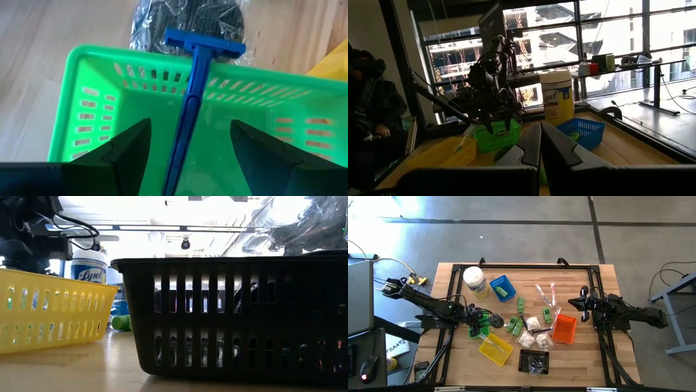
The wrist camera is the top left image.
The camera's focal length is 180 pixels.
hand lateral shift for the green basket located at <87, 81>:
Left 59mm
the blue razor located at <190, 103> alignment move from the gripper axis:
Left 3mm, then up 24mm
